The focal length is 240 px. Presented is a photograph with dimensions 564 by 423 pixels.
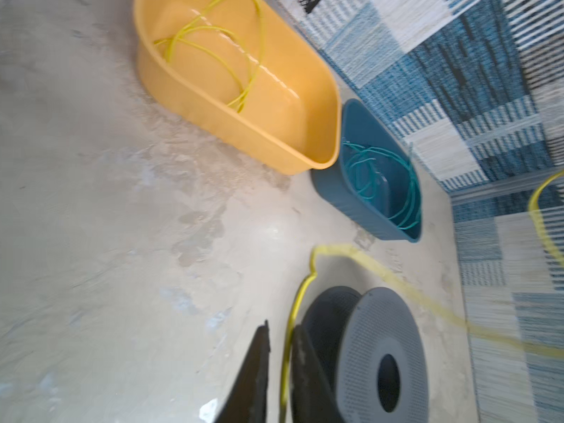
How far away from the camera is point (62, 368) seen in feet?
0.541

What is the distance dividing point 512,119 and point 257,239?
0.691 meters

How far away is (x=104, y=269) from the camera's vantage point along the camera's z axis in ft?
0.619

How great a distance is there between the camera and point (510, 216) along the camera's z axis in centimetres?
72.0

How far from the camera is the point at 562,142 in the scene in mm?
596

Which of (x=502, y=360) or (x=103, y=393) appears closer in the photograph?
(x=103, y=393)

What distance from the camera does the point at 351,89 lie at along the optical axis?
1.824 feet

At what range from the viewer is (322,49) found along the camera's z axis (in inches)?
19.21

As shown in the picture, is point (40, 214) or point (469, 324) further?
point (469, 324)

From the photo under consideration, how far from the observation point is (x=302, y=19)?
17.49 inches

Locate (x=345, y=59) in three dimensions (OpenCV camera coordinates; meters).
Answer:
(0.137, -0.305, 0.499)

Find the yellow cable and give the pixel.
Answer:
[297,296]

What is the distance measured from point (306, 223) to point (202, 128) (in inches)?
7.00

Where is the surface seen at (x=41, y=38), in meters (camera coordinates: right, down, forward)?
(-0.197, -0.133, 0.189)

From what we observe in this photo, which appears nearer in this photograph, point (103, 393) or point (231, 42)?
point (103, 393)

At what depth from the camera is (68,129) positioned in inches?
7.46

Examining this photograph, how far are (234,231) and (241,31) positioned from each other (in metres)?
0.241

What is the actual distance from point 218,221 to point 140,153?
9.4 centimetres
